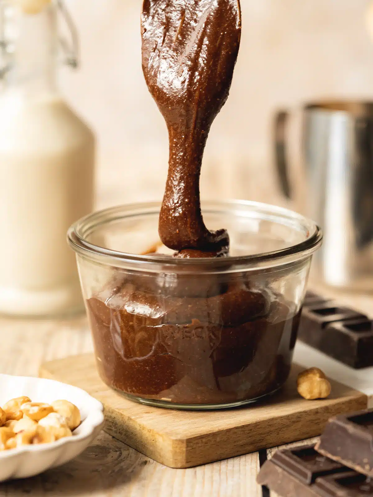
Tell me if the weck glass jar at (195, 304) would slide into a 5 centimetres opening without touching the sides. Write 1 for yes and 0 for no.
0
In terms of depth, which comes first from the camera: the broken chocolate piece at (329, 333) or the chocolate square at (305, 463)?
the chocolate square
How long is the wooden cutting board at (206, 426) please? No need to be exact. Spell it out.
thirteen centimetres
